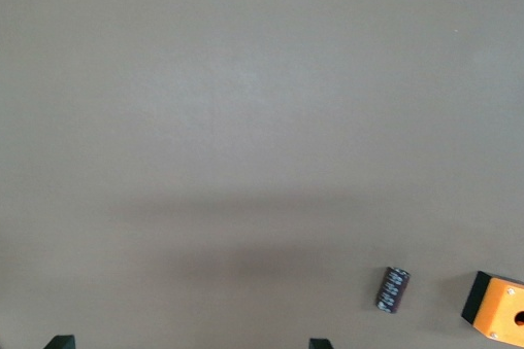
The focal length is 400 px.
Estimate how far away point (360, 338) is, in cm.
60.8
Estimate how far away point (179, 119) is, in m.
0.560
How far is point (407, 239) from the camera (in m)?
0.579
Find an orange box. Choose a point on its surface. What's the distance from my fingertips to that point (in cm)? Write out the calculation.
Where the fingertips would meet: at (196, 348), depth ~ 16.4 cm
Orange box: at (509, 311), depth ~ 52.9 cm
Ahead = object depth - fingertip depth = 52.9 - 16.4 = 36.5 cm
Right of the fingertips ~ 39.5 cm
Down from the fingertips ~ 8.5 cm
Total distance = sqrt(ahead**2 + right**2 + down**2) = sqrt(36.5**2 + 39.5**2 + 8.5**2) = 54.4 cm
